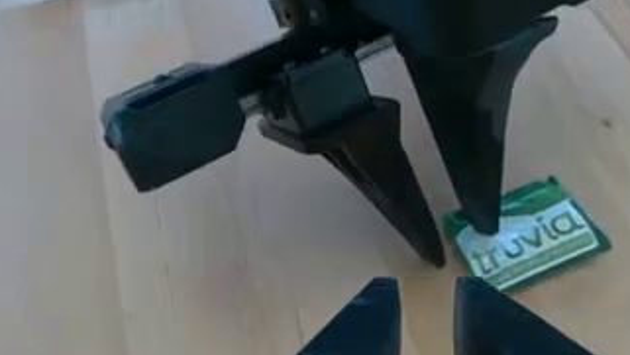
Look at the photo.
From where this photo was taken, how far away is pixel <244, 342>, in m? It's about 0.219 m away.
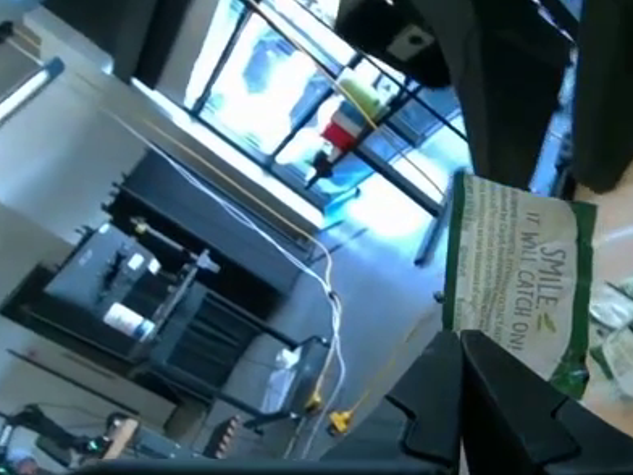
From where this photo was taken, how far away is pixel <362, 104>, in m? It's about 2.163 m away.
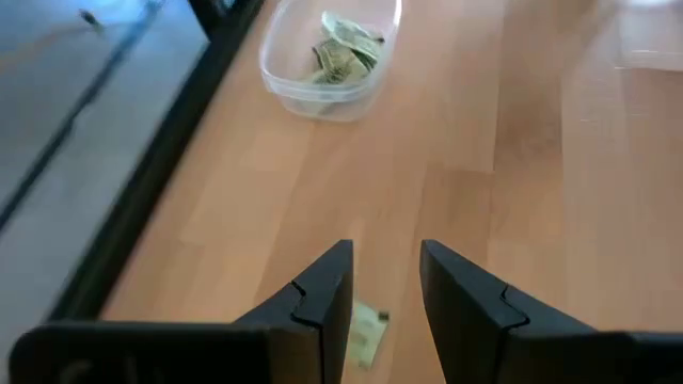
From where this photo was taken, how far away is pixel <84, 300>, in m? It's about 0.223 m away.
